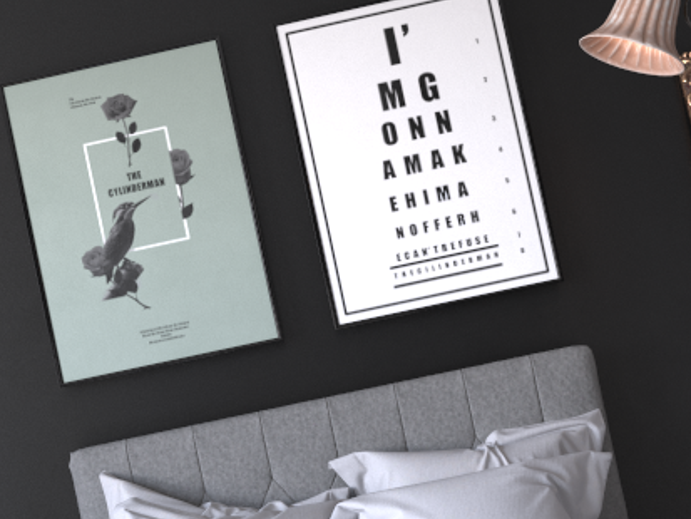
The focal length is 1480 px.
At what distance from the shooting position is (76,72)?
5.13 meters

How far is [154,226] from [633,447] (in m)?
1.80

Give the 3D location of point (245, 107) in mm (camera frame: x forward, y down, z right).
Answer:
(5181, -525, -351)

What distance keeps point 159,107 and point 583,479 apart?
6.22 ft

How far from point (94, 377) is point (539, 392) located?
1505mm

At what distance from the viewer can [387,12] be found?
16.9ft

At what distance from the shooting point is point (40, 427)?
5.08m

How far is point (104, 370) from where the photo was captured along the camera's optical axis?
5.05 meters

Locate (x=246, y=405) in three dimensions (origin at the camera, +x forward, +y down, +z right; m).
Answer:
(5.10, 0.51, -0.34)

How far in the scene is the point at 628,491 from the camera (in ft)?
16.7

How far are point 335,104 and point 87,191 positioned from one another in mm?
904

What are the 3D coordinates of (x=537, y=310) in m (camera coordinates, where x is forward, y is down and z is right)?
(5.14, 0.18, 0.66)

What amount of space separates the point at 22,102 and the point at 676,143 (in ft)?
7.39

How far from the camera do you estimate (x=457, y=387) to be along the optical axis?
496 centimetres

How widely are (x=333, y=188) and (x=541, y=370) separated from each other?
3.06 ft

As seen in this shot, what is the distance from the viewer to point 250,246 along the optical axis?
16.7 ft

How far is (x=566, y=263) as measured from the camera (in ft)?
16.9

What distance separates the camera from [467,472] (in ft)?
15.5
